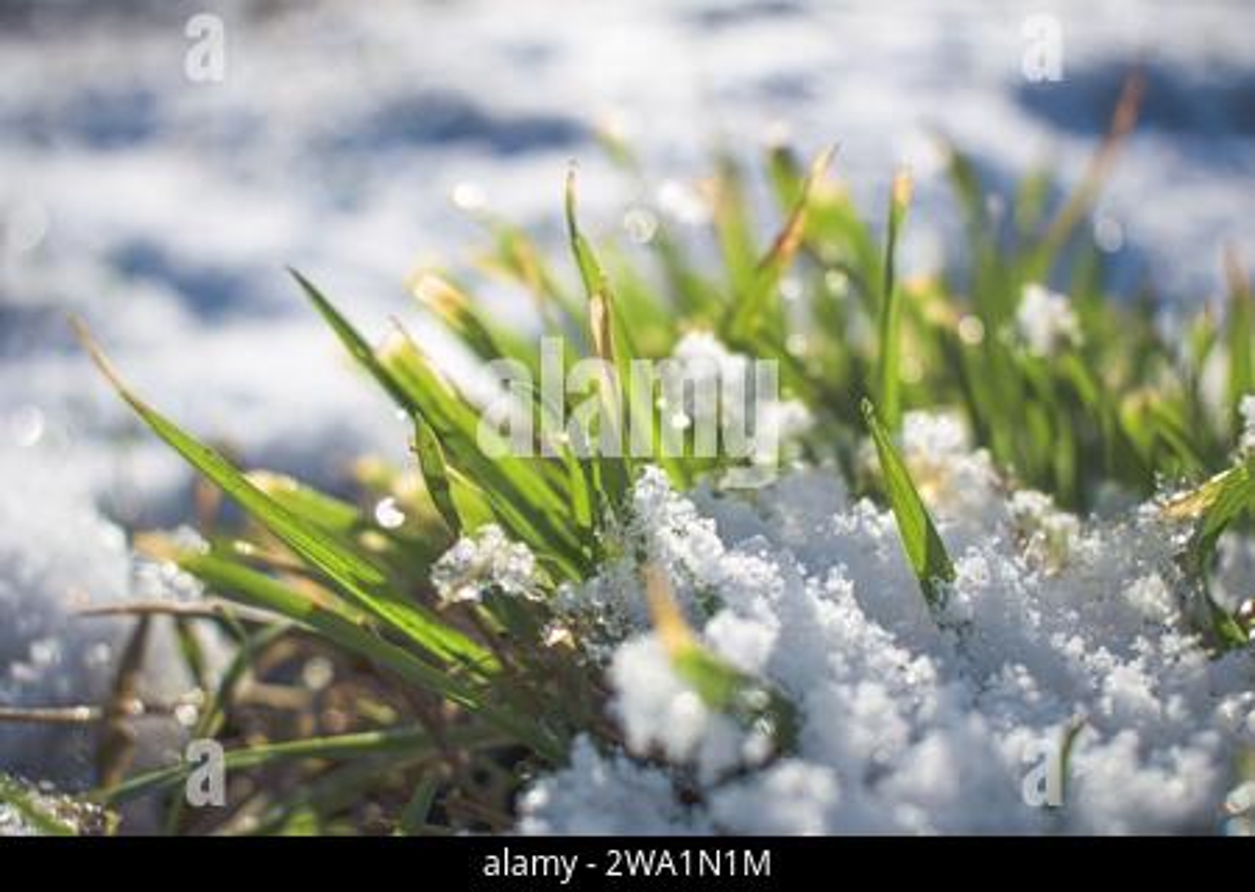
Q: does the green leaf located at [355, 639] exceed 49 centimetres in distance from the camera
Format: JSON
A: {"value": false}
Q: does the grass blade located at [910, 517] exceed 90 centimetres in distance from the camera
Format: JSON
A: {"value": false}
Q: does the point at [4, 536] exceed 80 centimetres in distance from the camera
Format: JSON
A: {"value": false}
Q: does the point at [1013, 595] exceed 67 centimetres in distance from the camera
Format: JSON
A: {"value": false}
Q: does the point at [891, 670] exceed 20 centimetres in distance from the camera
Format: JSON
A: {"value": true}
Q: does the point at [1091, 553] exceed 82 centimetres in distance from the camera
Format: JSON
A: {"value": false}
